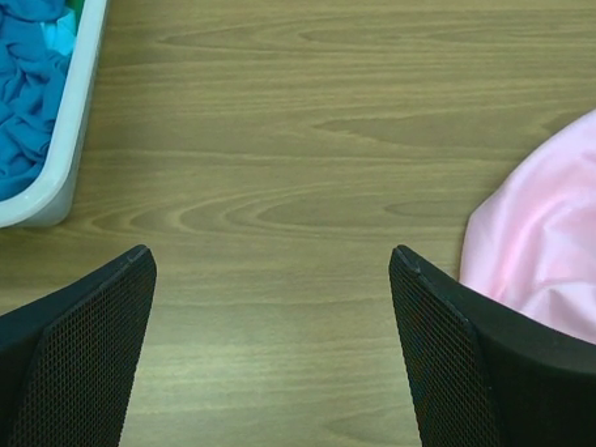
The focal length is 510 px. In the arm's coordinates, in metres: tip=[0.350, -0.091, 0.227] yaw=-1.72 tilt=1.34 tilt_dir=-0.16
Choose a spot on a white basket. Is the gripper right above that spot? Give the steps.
White basket: at (45, 201)
Where the gripper would land: (268, 365)
Gap right in the picture: about -0.118 m
Gap up in the picture: about 0.066 m
Picture right, in the arm's axes = (cos(yaw), sin(yaw)) = (cos(-1.72), sin(-1.72)) = (-0.149, -0.989)
Picture up, in the arm's axes = (-sin(yaw), cos(yaw)) = (0.989, -0.149)
Move = gap right * picture right + gap up * picture up = -0.118 * (-0.149, -0.989) + 0.066 * (0.989, -0.149) = (0.083, 0.107) m
New position = tip + move = (0.350, -0.091) + (0.083, 0.107) = (0.433, 0.016) m
Length of the move = sqrt(0.083^2 + 0.107^2) = 0.135 m
Lined up (within 0.02 m)? 0.135 >= 0.02, so no
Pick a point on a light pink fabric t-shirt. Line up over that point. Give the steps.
Light pink fabric t-shirt: at (588, 243)
Where the gripper would land: (268, 365)
Gap right in the picture: about 0.234 m
Gap up in the picture: about 0.084 m
Picture right, in the arm's axes = (cos(yaw), sin(yaw)) = (cos(-1.72), sin(-1.72)) = (-0.149, -0.989)
Picture up, in the arm's axes = (-sin(yaw), cos(yaw)) = (0.989, -0.149)
Move = gap right * picture right + gap up * picture up = 0.234 * (-0.149, -0.989) + 0.084 * (0.989, -0.149) = (0.048, -0.244) m
New position = tip + move = (0.350, -0.091) + (0.048, -0.244) = (0.398, -0.335) m
Length of the move = sqrt(0.048^2 + (-0.244)^2) = 0.249 m
Lined up already (within 0.02 m)? 0.249 >= 0.02, so no
